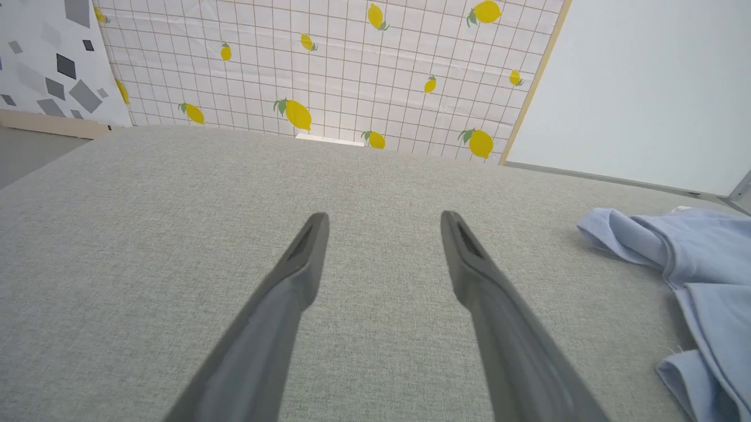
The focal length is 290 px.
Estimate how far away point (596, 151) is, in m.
1.071
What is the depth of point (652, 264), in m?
0.259
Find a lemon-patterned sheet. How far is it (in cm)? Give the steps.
Position in the image: (329, 65)
Opposite edges: (122, 82), (538, 82)
Size in the image = 538 - 122 = 416 px
Physical size ≈ 121.2 cm
Distance from the camera = focal length · physical size / size in the image = 290 · 121.2 / 416 = 84.5 cm
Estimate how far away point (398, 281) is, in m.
0.211
